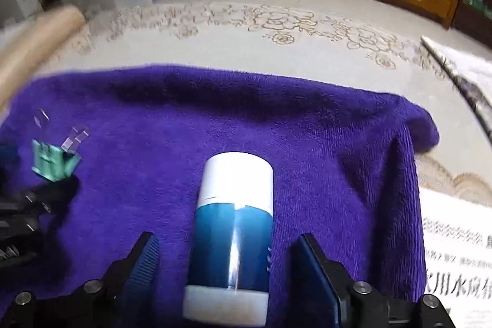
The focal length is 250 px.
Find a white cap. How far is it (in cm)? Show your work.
Position in the image: (237, 181)
Endpoints: (202, 178), (272, 185)
Apparent size = √((272 - 202)² + (185 - 178)²) = 70 px
Physical size ≈ 3.2 cm
Distance = focal length × physical size / apparent size = 250 × 3.2 / 70 = 11.4 cm
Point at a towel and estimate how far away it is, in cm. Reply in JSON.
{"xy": [304, 122], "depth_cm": 15.2}
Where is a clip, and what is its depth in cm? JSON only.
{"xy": [54, 159], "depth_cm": 15.3}
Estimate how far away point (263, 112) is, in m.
0.16
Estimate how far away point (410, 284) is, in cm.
7.9
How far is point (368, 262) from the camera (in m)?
0.11
